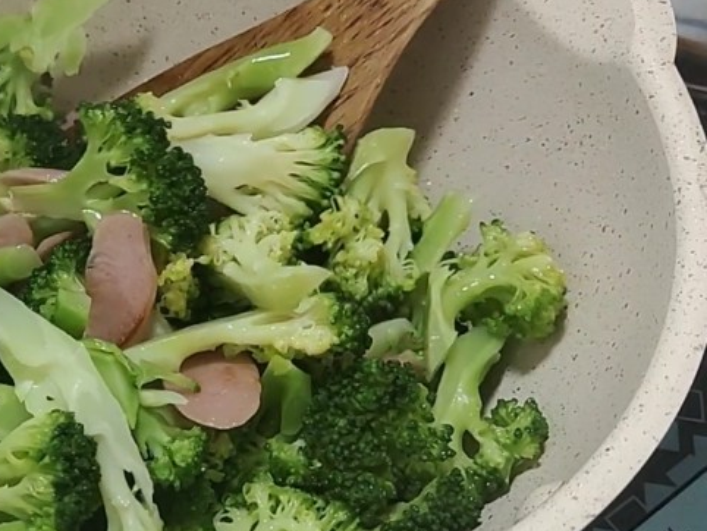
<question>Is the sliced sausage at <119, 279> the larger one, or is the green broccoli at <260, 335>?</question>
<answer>The green broccoli.</answer>
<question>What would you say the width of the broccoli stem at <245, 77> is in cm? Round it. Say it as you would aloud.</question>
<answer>One centimetre.</answer>
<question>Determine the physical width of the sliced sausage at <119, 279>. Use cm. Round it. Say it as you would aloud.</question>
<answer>Two centimetres.</answer>
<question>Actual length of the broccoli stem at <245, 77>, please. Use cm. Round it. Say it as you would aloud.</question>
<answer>Five centimetres.</answer>
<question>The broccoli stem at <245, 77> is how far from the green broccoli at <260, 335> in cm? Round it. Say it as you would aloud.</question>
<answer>Eight centimetres.</answer>
